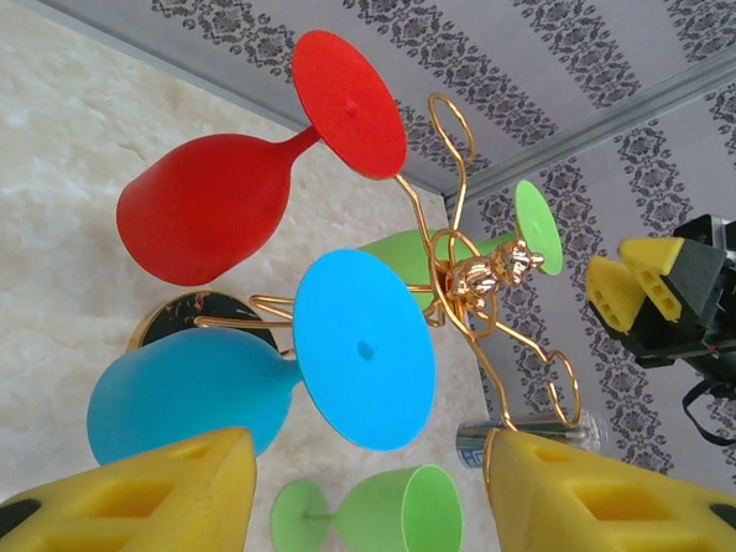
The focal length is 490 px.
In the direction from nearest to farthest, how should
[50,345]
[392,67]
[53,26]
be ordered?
[50,345] → [53,26] → [392,67]

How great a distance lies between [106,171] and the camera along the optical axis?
0.453 m

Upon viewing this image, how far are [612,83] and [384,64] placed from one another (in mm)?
369

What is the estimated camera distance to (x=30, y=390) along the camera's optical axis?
0.356 m

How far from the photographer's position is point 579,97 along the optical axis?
763 mm

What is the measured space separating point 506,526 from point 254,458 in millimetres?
47

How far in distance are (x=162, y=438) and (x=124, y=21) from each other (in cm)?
49.1

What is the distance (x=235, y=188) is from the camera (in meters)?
0.262

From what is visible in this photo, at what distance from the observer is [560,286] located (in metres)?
0.844

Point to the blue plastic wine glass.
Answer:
[359, 345]

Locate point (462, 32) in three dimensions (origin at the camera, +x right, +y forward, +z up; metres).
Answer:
(0.118, 0.606, 0.305)

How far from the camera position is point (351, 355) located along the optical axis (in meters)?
0.176

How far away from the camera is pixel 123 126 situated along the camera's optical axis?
480mm

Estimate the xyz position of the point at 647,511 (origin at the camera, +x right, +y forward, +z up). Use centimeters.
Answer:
(3.9, 6.6, -3.3)

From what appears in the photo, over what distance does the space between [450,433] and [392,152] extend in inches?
22.85

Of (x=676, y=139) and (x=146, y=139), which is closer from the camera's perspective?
(x=146, y=139)

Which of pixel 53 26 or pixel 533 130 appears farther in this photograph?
pixel 533 130

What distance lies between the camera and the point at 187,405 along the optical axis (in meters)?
0.212
